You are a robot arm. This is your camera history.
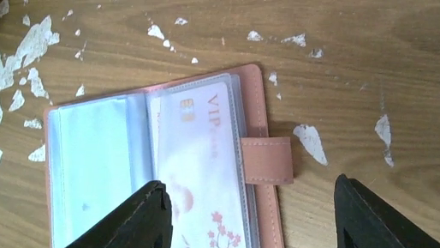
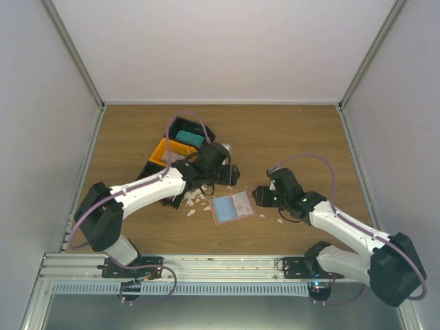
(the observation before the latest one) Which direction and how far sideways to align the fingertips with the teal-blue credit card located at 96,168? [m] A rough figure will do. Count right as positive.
-0.09
